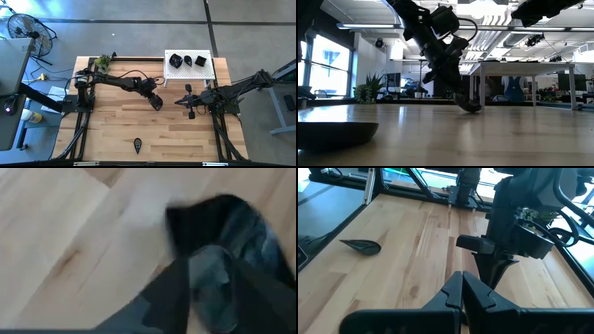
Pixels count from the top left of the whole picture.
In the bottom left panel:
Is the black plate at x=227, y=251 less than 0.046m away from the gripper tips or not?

Yes.

